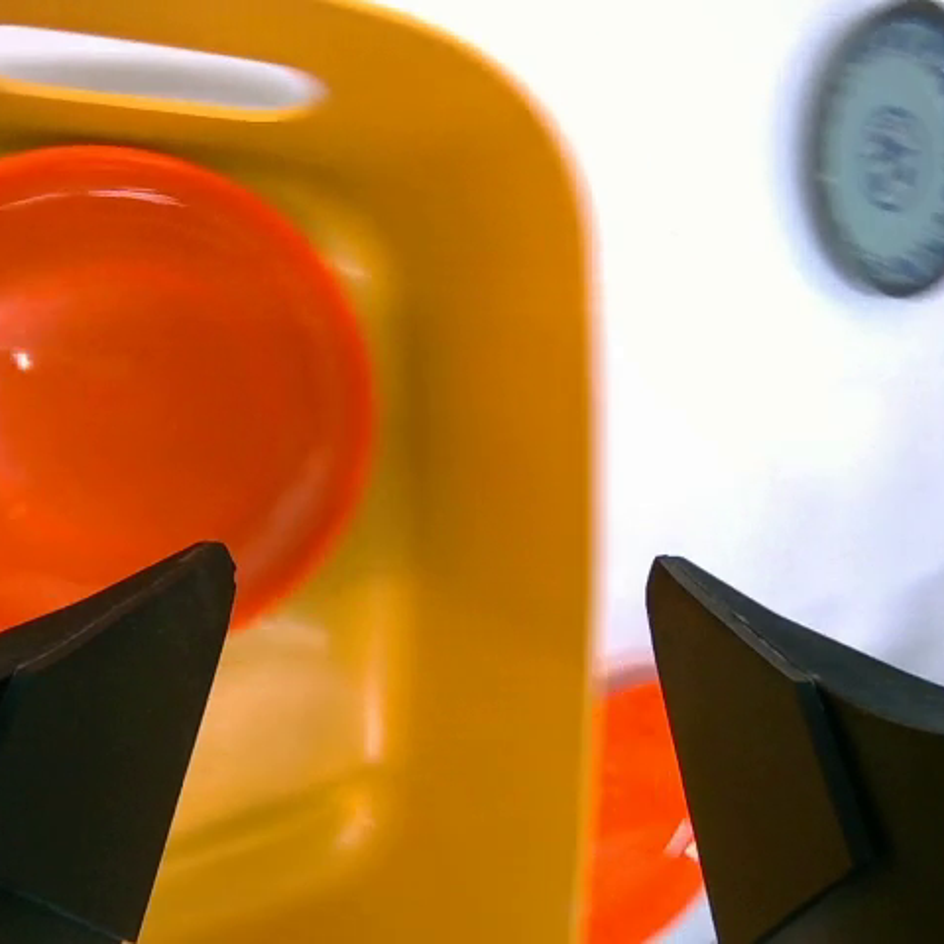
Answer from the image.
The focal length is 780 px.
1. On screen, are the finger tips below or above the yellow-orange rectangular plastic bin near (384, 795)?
above
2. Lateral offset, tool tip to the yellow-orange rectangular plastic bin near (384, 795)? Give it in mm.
29mm to the left
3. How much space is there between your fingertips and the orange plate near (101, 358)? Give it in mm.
147mm
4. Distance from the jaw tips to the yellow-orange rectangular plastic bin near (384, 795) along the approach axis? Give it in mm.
22mm
